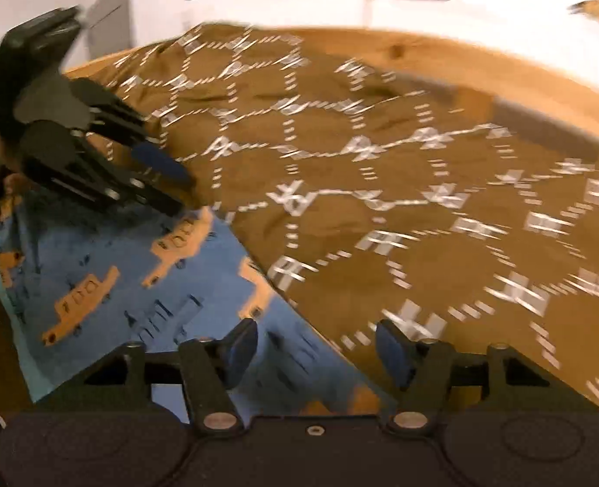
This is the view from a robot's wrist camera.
The camera is separated from point (x=143, y=264) by 0.260 m.
The camera is separated from point (x=328, y=368) by 0.168 m.
The camera is separated from point (x=463, y=272) by 0.186 m.
The camera is separated from point (x=68, y=81) by 0.189 m.
